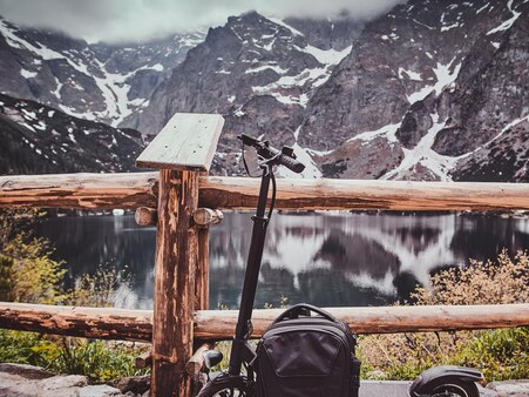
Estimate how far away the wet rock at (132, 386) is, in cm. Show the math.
Endpoints: (109, 382), (150, 380)
Real span: about 33.0 cm
Apparent span = sqrt((150 - 109)^2 + (382 - 380)^2) = 41 px
Focal length: about 380 px
Distance from the camera = focal length * real span / apparent span = 380 * 33.0 / 41 = 305.9 cm
